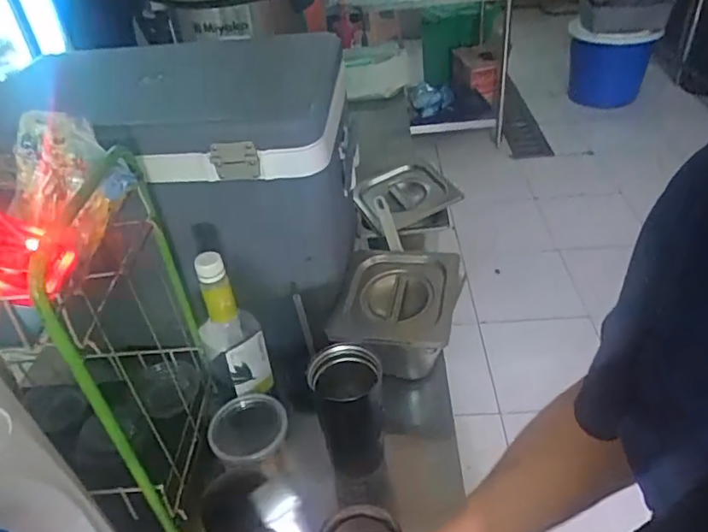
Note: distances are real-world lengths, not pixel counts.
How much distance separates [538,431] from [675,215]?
0.244m

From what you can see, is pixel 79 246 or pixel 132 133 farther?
pixel 132 133

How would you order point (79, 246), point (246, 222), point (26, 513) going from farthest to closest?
point (246, 222)
point (79, 246)
point (26, 513)

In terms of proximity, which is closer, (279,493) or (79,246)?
(279,493)

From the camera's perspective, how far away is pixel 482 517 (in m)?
0.447

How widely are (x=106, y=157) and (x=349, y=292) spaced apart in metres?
0.384

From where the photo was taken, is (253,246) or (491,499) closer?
(491,499)

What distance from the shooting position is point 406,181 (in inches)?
41.89

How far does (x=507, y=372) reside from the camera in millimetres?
2130

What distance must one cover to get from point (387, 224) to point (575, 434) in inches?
19.15

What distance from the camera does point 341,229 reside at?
858 millimetres

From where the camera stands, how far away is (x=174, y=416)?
75.3cm

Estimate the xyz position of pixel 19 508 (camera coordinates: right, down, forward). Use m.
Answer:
(-0.232, 0.168, 0.388)

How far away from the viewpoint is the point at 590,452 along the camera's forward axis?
46.2cm

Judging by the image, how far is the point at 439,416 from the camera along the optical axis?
85.5 cm

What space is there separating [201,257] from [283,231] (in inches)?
6.49

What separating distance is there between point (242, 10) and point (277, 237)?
982 mm

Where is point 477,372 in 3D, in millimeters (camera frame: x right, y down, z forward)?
(471, 405, 2125)

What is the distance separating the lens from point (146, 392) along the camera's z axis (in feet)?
2.499

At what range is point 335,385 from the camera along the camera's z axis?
728mm

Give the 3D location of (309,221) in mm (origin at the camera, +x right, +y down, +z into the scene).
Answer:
(-62, -62, 785)

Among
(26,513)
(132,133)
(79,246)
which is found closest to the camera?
(26,513)

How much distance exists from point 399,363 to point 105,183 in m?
0.462
